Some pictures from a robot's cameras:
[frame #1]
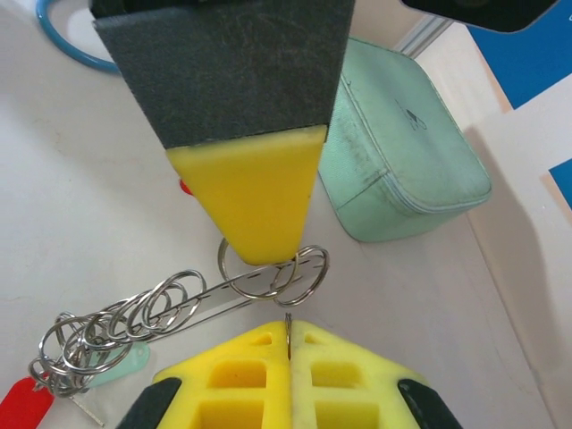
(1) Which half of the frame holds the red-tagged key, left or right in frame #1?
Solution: left
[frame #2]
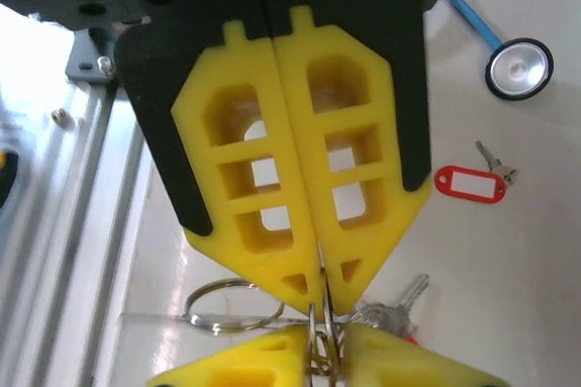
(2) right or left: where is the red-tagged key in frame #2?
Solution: right
